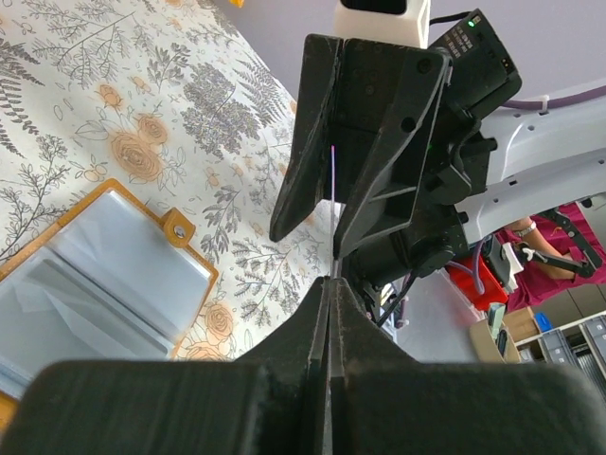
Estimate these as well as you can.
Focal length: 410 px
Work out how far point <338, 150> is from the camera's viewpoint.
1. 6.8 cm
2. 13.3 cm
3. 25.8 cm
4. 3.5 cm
3
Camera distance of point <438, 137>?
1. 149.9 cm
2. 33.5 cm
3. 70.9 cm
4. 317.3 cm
2
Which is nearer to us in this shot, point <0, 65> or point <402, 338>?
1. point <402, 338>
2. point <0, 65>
2
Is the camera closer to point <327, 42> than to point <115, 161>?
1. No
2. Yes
2
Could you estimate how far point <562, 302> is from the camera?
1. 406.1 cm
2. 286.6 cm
1
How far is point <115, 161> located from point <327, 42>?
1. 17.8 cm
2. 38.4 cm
1
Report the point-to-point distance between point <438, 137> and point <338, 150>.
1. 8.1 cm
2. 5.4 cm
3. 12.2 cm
3
